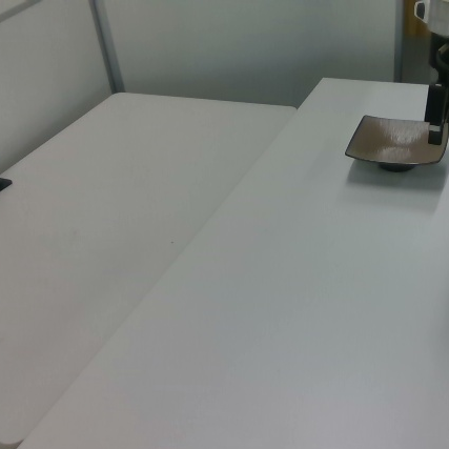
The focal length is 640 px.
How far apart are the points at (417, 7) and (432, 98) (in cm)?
15.7
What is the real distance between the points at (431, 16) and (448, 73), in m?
0.087
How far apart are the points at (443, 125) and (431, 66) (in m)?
0.093
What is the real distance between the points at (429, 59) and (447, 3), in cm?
9.6
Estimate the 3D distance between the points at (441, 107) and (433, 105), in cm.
1.2
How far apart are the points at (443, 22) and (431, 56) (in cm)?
6.1
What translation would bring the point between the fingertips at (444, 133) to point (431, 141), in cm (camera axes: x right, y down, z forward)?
-3.0, 2.1, -4.1
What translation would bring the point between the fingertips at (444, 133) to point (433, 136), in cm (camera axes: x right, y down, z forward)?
-2.9, 1.4, -4.9
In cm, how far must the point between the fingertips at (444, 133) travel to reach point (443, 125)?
6.1
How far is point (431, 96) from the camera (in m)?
0.978
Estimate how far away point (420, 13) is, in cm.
101.1
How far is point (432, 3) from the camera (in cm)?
94.4
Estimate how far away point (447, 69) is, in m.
0.978
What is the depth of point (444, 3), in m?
0.924
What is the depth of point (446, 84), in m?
0.991
